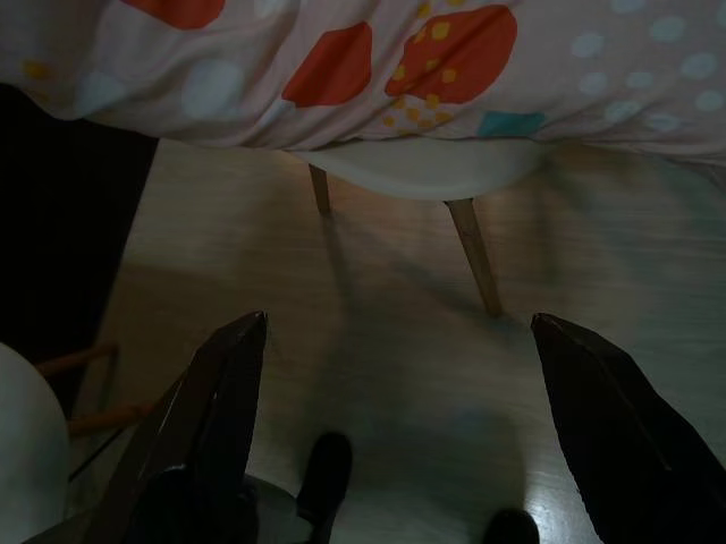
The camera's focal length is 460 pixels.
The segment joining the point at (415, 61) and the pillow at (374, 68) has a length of three centimetres.
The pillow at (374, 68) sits twenty-eight centimetres from the camera.
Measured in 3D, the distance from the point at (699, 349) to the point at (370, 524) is fifty-three centimetres.
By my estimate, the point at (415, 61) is twenty-seven centimetres from the camera.
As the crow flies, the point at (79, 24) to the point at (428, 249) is sixty centimetres.
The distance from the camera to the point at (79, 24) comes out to twenty-six centimetres.
